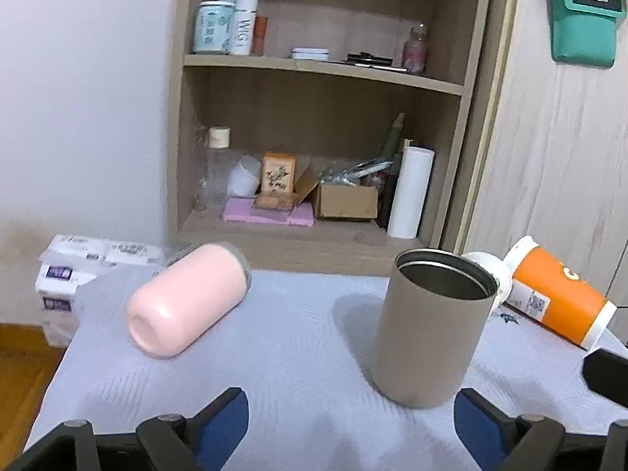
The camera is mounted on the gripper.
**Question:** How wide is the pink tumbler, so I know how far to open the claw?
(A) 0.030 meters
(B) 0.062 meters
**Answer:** (B)

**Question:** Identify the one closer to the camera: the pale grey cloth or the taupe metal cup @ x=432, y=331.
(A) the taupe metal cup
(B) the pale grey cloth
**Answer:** (A)

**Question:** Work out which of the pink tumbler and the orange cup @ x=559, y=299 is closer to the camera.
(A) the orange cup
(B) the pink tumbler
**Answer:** (B)

